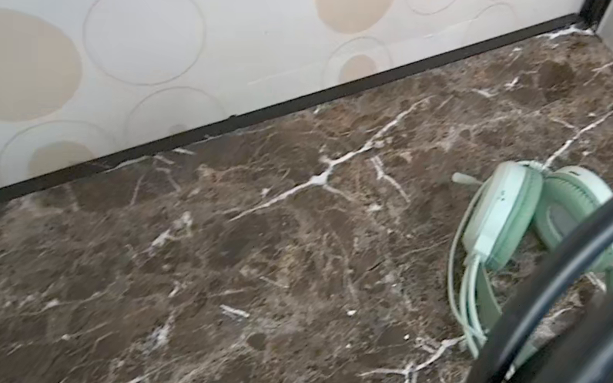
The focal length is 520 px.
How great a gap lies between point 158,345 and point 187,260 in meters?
0.078

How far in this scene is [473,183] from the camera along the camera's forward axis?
54.5 centimetres

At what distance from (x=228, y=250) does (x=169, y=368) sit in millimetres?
112

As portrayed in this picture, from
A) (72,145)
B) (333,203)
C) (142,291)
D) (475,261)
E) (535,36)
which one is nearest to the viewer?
(475,261)

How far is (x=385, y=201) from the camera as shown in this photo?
1.840ft

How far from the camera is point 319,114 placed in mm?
631

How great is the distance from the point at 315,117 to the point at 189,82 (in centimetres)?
13.3

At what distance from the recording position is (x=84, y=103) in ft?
1.904

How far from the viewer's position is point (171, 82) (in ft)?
1.974

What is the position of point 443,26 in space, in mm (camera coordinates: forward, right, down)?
(699, 189, -211)

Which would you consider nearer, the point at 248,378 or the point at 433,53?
the point at 248,378

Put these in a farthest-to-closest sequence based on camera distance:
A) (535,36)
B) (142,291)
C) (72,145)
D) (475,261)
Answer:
(535,36), (72,145), (142,291), (475,261)

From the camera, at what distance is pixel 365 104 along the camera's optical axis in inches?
25.18

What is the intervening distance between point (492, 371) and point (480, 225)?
0.397 m

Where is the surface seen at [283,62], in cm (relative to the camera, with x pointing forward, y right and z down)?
(64.0, -1.8, -13.9)

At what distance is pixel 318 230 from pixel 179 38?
220 mm

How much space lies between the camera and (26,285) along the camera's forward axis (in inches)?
20.45

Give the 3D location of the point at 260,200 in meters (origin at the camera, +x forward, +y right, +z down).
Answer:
(0.564, -0.040, 0.010)

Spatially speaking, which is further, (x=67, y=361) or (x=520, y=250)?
(x=520, y=250)

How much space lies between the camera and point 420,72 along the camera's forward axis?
692 millimetres

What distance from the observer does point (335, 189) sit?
0.570m

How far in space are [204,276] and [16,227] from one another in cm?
16.9

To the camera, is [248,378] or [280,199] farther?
[280,199]
